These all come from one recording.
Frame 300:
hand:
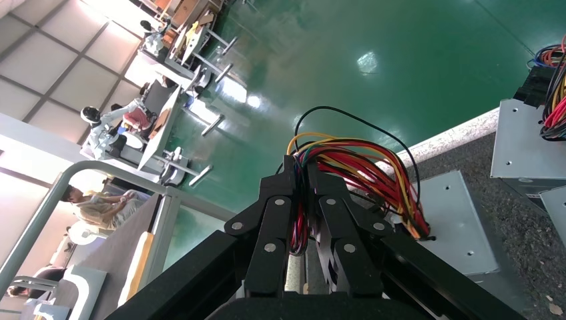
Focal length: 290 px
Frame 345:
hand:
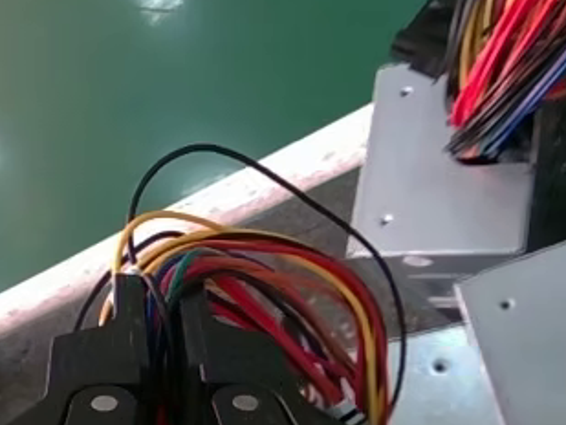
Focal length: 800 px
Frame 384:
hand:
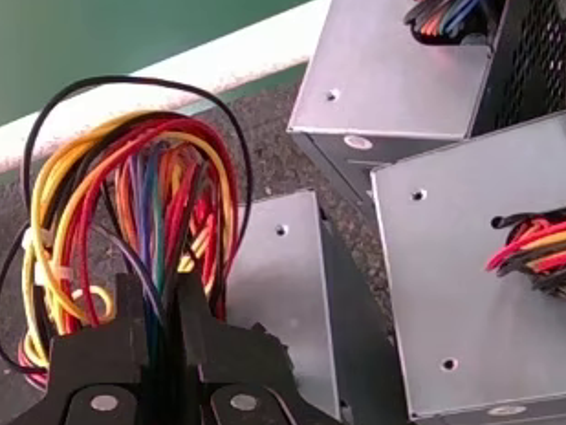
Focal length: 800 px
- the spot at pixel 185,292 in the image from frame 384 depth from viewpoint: 0.16 metres
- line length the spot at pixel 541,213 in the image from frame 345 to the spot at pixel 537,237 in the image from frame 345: 0.01 metres
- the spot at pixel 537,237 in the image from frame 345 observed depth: 0.31 metres
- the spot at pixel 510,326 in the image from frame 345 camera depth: 0.28 metres
